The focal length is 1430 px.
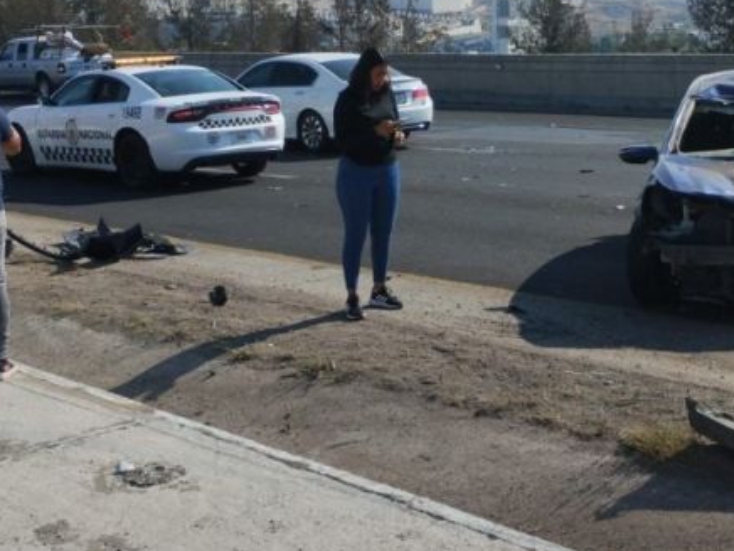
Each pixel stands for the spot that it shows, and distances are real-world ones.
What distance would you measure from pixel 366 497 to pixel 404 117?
54.0 ft

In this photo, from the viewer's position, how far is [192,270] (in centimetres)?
1224

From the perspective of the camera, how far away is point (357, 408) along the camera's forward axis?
297 inches

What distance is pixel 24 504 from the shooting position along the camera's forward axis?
5.96m

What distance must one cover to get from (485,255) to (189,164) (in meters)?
6.15

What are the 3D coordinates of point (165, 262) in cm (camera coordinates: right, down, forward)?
(-178, -12, 1270)

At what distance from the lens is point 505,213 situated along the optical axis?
1476 cm

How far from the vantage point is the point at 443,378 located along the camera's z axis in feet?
25.8

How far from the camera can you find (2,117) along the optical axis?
802 cm

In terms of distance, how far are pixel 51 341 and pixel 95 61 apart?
2630cm

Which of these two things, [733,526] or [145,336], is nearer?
[733,526]

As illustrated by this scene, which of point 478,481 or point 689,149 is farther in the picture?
point 689,149

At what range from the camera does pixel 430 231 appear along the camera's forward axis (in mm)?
13874

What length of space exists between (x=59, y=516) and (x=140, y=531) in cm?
40

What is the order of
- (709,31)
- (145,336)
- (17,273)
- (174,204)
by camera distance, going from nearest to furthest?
(145,336), (17,273), (174,204), (709,31)

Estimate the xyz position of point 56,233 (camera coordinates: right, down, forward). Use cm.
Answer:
(-326, -44, 1511)

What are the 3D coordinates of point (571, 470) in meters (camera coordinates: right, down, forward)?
(0.92, 0.88, 6.42)

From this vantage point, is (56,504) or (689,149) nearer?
(56,504)

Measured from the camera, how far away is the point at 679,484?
6.13 metres

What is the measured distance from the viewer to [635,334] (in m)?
9.23

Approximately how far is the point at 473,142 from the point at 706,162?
12613mm

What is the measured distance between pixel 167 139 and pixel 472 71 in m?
15.6

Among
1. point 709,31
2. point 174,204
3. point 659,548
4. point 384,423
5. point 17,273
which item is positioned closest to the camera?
point 659,548
